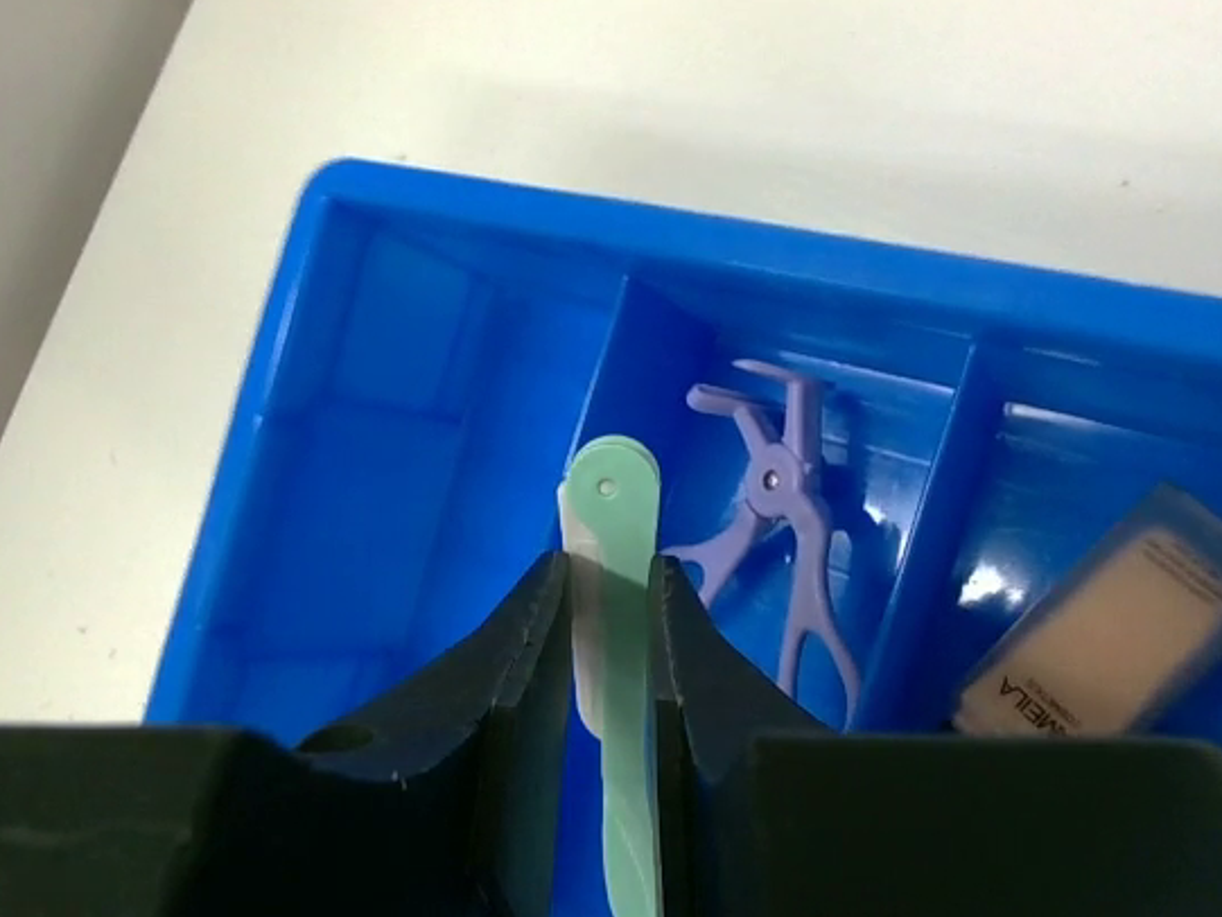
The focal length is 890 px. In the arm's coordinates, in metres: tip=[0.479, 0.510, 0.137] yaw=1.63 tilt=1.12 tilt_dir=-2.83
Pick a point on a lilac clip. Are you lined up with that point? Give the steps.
Lilac clip: pixel (784, 466)
Going straight down, the gripper lands at: (611, 574)
Error right in the image: about 0.007 m
Error up in the image: about 0.030 m
Image right, in the arm's axes = (cos(yaw), sin(yaw)) = (cos(1.63), sin(1.63)) = (-0.059, 0.998)
Image up, in the arm's axes = (-sin(yaw), cos(yaw)) = (-0.998, -0.059)
Move = error right * image right + error up * image up = 0.007 * (-0.059, 0.998) + 0.030 * (-0.998, -0.059) = (-0.030, 0.005) m
Target = tip + move = (0.479, 0.510) + (-0.030, 0.005) = (0.449, 0.515) m
Distance to move = sqrt((-0.030)^2 + 0.005^2) = 0.030 m
Lined up (within 0.02 m)? 0.030 >= 0.02, so no
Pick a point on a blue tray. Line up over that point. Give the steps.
Blue tray: pixel (457, 330)
Going straight down, the gripper lands at: (611, 574)
Error right in the image: about -0.104 m
Error up in the image: about 0.084 m
Image right, in the arm's axes = (cos(yaw), sin(yaw)) = (cos(1.63), sin(1.63)) = (-0.059, 0.998)
Image up, in the arm's axes = (-sin(yaw), cos(yaw)) = (-0.998, -0.059)
Move = error right * image right + error up * image up = -0.104 * (-0.059, 0.998) + 0.084 * (-0.998, -0.059) = (-0.078, -0.109) m
Target = tip + move = (0.479, 0.510) + (-0.078, -0.109) = (0.401, 0.401) m
Distance to move = sqrt((-0.078)^2 + (-0.109)^2) = 0.134 m
Lined up before the move (within 0.02 m)? 0.134 >= 0.02, so no
